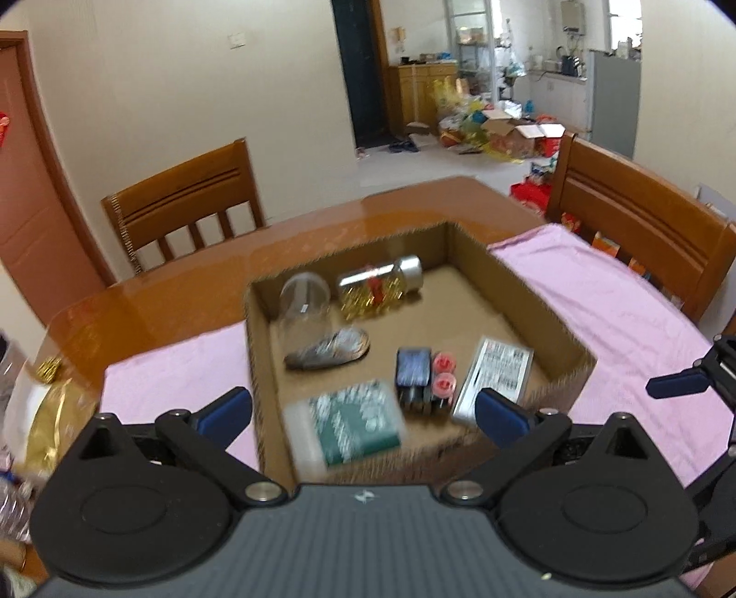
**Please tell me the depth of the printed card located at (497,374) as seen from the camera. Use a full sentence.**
Looking through the camera, the printed card located at (497,374) is about 0.280 meters away.

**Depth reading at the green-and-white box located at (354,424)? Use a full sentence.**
From the viewpoint of this photo, the green-and-white box located at (354,424) is 0.235 meters away.

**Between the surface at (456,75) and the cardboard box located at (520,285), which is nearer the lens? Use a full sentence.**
Of the cardboard box located at (520,285) and the surface at (456,75), the camera is closer to the cardboard box located at (520,285).

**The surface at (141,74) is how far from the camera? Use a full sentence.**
The image puts the surface at (141,74) at a depth of 1.238 meters.

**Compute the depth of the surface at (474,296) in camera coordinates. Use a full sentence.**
The camera sees the surface at (474,296) at a depth of 0.378 meters.

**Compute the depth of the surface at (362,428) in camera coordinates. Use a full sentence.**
The surface at (362,428) lies at roughly 0.233 meters from the camera.

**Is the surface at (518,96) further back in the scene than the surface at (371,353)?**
yes

